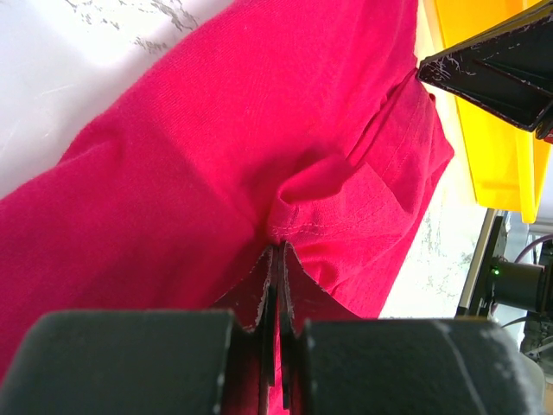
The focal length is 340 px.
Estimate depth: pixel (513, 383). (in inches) Depth: 1.2 in.
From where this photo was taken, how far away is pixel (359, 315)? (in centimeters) It's about 21.8 cm away.
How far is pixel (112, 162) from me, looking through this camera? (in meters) Estimated at 0.092 m.
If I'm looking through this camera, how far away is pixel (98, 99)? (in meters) Close to 0.102 m.
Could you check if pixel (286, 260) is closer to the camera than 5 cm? nope
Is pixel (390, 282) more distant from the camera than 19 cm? yep
